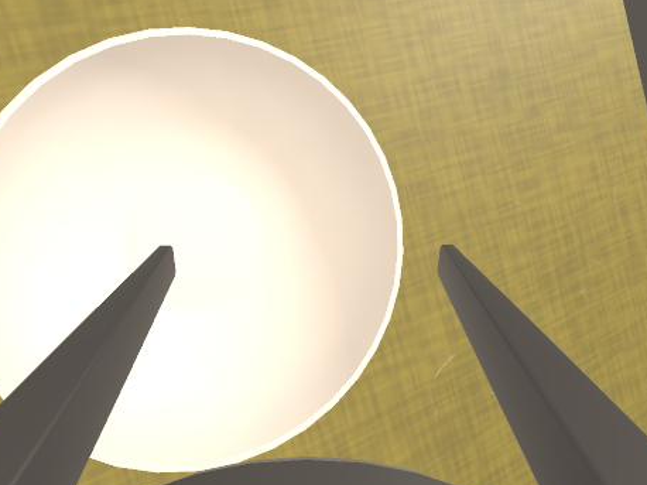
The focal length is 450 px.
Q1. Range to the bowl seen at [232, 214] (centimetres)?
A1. Looks like 25.0 cm.

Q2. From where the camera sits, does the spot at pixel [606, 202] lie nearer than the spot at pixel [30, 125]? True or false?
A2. False

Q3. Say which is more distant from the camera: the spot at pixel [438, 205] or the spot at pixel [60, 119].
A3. The spot at pixel [438, 205] lies farther out.

